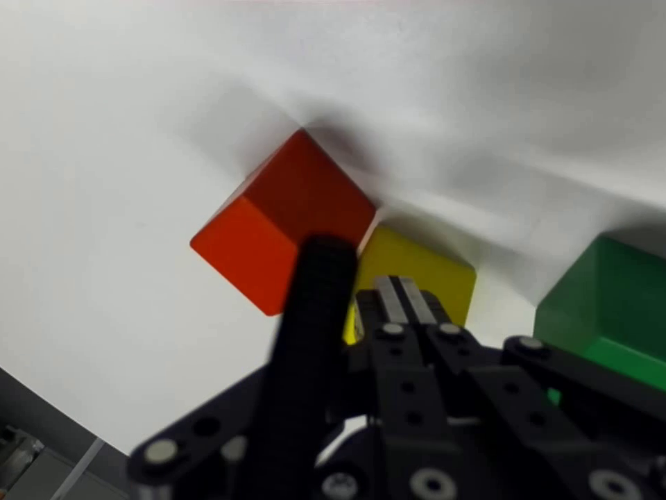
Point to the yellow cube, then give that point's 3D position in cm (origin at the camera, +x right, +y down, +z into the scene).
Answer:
(429,265), at (4.2, 0.7, 21.3)

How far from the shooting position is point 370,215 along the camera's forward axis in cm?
21.2

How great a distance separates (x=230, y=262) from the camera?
0.199 metres

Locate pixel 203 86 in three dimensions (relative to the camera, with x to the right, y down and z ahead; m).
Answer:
(-0.057, -0.072, 0.206)

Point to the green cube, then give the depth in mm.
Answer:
(655, 322), 159 mm

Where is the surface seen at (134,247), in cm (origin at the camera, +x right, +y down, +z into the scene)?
(-13.7, -0.2, 31.8)

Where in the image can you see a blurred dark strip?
[308,333]

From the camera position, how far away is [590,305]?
165mm

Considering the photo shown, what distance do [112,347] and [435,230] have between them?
1.251 feet

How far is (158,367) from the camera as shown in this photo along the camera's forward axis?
0.448 meters

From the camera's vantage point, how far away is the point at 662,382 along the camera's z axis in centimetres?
15.2

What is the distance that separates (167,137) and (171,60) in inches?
1.72

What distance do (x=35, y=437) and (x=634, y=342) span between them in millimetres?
6686

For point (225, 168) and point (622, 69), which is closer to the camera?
point (622, 69)

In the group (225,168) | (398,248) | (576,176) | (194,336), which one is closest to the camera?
(576,176)

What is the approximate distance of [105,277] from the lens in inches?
14.40

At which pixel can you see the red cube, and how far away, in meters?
[288, 215], 0.181 meters

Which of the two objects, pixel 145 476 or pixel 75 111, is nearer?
pixel 145 476

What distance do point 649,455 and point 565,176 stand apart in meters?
0.101

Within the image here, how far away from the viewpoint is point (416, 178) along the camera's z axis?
199mm

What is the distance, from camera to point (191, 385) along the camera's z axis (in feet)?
1.457
